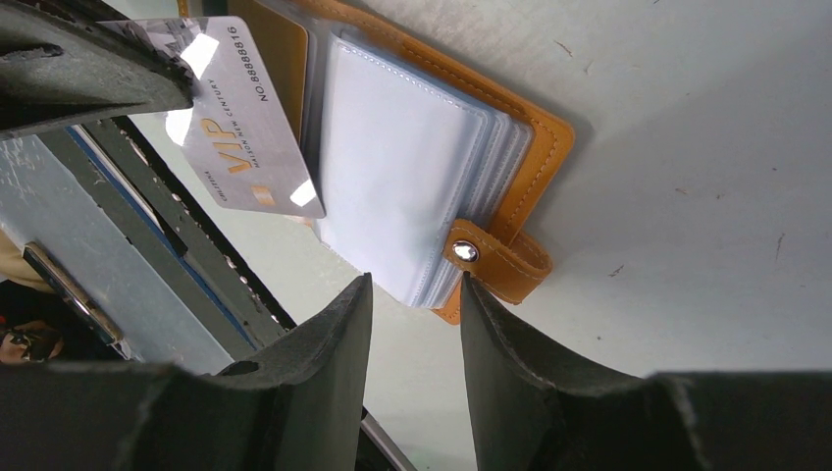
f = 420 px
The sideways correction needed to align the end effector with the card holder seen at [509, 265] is 3.1 cm right.
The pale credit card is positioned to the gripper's left.
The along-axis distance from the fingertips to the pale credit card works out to 4.3 cm.
